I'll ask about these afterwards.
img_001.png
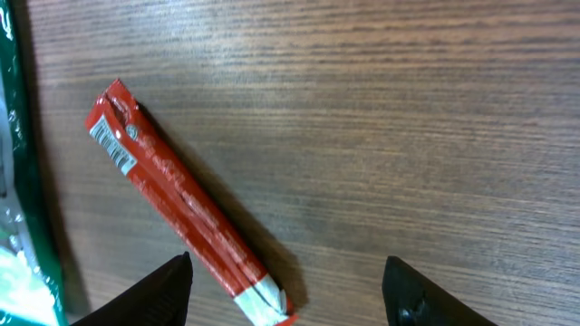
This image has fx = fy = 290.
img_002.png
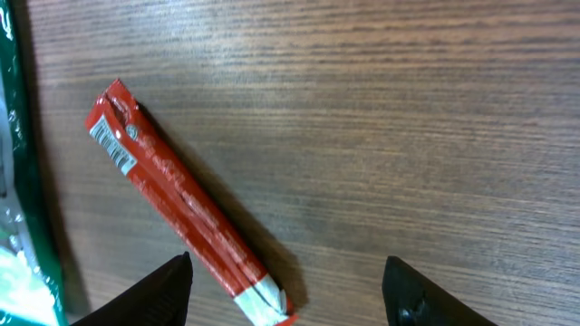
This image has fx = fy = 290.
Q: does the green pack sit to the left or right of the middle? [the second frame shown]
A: left
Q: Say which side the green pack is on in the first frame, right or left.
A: left
